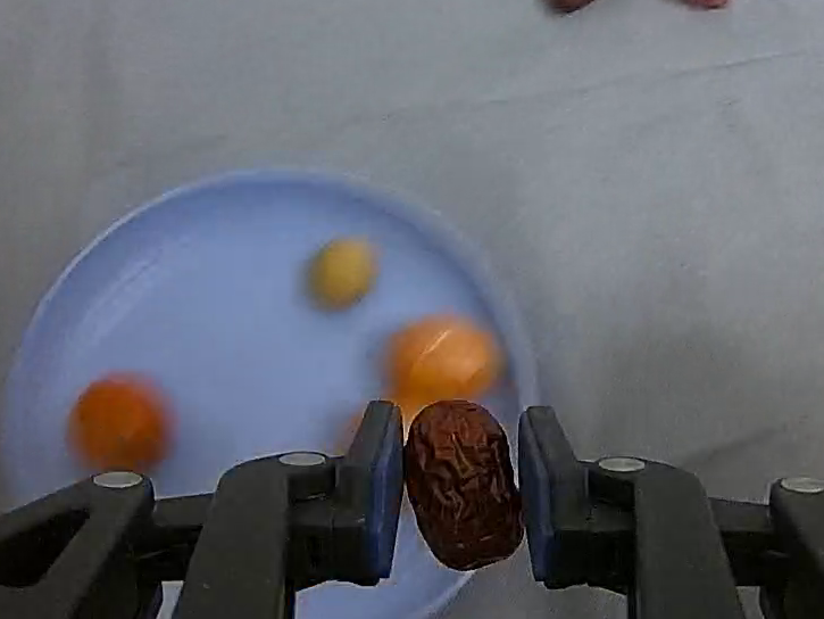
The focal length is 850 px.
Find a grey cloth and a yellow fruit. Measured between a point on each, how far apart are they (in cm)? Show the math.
Grey cloth: pixel (718, 199), depth: about 38.2 cm
Yellow fruit: pixel (340, 273), depth: about 33.2 cm
Difference across the image: about 17.0 cm
Depth difference = 38.2 - 33.2 = 5.0 cm
Straight-line distance = sqrt(difference across the image^2 + depth difference^2) = sqrt(17.0^2 + 5.0^2) = 17.7 cm
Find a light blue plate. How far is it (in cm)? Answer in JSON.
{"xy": [218, 256], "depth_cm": 34.5}
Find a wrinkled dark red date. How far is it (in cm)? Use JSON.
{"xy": [465, 501], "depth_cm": 13.0}
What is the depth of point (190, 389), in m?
0.32
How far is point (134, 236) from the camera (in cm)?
33.2
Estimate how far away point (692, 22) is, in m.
0.44
